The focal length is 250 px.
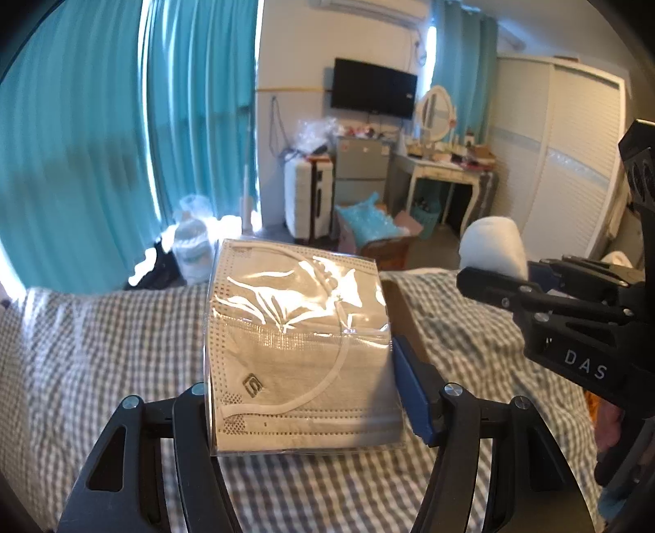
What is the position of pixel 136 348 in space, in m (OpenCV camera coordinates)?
(-0.314, 0.120, 0.323)

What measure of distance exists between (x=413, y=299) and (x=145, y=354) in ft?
1.624

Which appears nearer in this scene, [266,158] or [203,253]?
[203,253]

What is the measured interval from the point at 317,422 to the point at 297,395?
1.3 cm

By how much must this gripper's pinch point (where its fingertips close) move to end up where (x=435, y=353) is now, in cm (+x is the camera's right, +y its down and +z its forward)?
(18.2, 9.3, 24.7)

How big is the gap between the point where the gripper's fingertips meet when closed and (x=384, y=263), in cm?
153.7

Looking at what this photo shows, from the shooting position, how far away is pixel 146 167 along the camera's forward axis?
1.440 m

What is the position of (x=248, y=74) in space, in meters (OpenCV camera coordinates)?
(-0.578, -1.514, 1.384)

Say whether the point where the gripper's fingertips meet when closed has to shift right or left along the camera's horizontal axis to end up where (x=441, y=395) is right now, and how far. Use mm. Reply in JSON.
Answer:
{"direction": "right", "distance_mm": 39}

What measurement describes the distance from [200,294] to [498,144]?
2683 millimetres

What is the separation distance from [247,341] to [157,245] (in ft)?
6.341

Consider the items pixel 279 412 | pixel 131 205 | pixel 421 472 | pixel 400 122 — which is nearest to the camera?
pixel 279 412

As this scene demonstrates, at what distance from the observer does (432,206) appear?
1.973 meters

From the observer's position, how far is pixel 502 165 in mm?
1806

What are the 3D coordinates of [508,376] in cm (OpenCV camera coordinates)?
(33.1, 18.1, 34.2)

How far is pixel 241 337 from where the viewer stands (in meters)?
0.084

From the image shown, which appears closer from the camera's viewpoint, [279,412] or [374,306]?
[279,412]

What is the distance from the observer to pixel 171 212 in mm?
1780

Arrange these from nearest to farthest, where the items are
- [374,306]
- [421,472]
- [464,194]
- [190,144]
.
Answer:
[374,306] < [421,472] < [190,144] < [464,194]

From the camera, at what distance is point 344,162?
1.549 meters

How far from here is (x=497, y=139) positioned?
5.794ft

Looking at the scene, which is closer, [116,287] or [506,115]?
[116,287]

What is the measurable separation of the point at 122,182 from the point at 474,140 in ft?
9.684

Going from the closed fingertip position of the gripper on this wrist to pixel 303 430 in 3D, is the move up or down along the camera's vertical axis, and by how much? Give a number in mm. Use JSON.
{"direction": "down", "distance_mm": 20}

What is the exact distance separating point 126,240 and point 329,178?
1408mm

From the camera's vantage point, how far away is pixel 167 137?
143.8cm

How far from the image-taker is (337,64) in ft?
4.370
